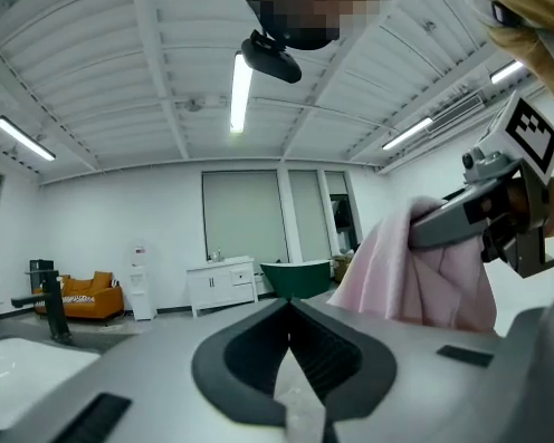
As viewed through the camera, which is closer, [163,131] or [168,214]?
[163,131]

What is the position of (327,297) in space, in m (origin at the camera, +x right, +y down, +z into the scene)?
(0.782, 1.191, 2.433)

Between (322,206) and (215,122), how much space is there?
2.74 m

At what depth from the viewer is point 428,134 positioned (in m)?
2.55

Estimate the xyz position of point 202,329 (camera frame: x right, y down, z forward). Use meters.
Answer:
(-0.043, 0.062, 0.083)

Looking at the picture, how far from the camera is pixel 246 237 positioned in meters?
3.16

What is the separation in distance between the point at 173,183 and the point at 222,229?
1274 mm

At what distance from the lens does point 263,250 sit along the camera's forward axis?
3216 millimetres

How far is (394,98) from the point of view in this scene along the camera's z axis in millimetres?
1947

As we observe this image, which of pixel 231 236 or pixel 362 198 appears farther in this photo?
pixel 362 198

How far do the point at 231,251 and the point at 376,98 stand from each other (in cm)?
356.2

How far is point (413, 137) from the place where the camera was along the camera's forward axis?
2909 mm

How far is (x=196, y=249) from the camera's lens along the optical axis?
9.202 feet

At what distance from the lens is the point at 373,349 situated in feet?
0.22

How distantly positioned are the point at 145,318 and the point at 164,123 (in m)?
2.97

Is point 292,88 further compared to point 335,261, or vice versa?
point 335,261

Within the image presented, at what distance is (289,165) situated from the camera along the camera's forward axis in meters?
3.58

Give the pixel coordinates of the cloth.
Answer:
[414, 275]
